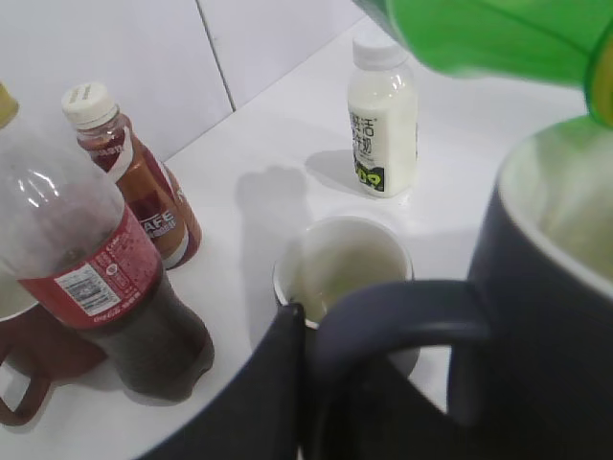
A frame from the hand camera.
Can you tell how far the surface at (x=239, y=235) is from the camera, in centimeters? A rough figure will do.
Looks like 42 cm.
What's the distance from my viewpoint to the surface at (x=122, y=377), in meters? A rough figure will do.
Estimated at 0.31 m.
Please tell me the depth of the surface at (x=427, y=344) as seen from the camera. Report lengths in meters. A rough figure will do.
Depth: 0.07 m.
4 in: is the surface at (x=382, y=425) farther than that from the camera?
no
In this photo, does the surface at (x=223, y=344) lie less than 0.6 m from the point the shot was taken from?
yes
